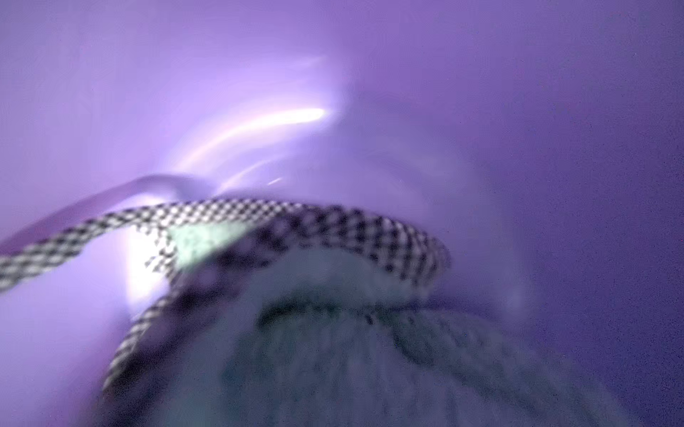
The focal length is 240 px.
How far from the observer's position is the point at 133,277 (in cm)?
10.6

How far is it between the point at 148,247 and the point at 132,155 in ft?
0.119

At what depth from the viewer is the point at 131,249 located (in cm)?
10.2

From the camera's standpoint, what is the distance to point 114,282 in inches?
4.07

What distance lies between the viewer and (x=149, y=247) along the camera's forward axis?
0.337ft

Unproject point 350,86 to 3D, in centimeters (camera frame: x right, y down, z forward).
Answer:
(0.7, -4.3, 8.9)

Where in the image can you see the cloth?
[333,351]

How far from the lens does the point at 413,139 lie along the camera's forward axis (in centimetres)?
9.0

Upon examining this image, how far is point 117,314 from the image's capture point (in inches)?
4.19

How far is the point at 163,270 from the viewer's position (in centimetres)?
10.6

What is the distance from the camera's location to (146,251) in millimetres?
103

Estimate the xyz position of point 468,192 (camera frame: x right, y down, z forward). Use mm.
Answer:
(51, -6, 90)
